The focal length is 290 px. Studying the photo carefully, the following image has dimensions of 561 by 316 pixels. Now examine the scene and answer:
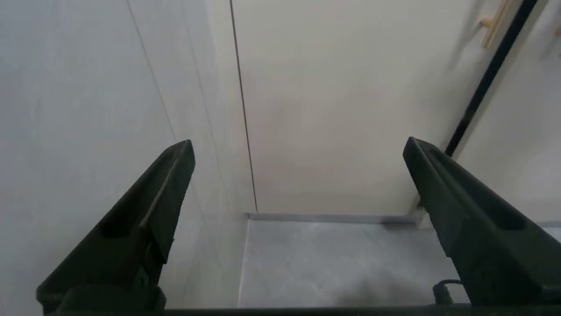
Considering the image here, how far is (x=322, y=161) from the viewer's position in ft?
2.16

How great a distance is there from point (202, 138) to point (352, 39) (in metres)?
0.29

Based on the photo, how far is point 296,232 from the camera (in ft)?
2.65

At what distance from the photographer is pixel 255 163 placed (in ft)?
2.18

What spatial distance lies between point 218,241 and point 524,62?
24.58 inches

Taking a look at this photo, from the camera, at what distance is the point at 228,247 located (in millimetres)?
573

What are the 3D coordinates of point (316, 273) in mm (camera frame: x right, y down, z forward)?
(93, 286, 728)

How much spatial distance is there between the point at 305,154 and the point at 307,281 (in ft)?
1.06

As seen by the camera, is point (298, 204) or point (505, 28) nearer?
point (505, 28)

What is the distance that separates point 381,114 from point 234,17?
330 mm

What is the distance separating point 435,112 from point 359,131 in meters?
0.15

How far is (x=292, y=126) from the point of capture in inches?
23.16

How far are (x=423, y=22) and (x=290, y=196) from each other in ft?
1.52

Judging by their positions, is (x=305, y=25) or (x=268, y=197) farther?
(x=268, y=197)

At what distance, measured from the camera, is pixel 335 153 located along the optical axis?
2.104 feet

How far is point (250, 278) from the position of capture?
28.11 inches

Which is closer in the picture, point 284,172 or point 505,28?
point 505,28

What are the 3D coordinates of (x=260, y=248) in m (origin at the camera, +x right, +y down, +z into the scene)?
(-0.053, 0.236, 0.770)

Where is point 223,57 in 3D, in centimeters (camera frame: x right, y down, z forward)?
(-9.7, -17.9, 48.9)

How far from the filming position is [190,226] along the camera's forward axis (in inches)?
14.27

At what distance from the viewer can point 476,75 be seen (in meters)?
0.52
